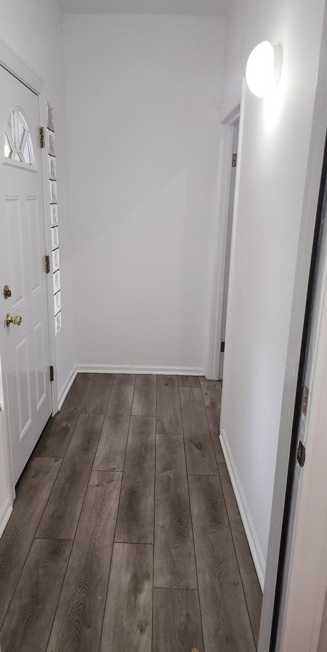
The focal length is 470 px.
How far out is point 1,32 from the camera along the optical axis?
200cm

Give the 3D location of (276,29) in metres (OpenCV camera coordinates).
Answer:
(0.44, -1.14, 1.79)

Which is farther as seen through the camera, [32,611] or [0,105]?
[0,105]

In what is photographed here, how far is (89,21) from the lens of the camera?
131 inches

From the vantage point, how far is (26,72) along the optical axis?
2355mm

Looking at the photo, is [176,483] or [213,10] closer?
[176,483]

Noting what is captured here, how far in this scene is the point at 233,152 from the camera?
3488 millimetres

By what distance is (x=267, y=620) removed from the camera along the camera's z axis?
1.21m

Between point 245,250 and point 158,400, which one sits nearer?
point 245,250

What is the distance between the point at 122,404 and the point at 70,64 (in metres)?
2.51

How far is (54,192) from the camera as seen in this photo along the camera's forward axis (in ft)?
10.3

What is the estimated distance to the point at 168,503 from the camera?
2309 mm

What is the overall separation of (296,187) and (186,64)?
7.85ft

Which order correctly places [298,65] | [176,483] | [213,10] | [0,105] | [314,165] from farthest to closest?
[213,10]
[176,483]
[0,105]
[298,65]
[314,165]

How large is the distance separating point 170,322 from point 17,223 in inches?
72.1

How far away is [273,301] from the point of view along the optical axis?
5.85ft

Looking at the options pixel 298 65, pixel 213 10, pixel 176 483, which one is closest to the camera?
pixel 298 65

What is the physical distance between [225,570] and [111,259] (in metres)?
2.51

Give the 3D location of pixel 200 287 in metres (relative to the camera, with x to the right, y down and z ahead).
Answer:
(0.31, -0.32, 3.82)

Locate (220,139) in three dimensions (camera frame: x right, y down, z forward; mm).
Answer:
(424, -1388, 3457)

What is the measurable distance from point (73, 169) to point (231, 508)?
2.68m

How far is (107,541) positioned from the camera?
6.72 ft

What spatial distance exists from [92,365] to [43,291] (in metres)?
1.27
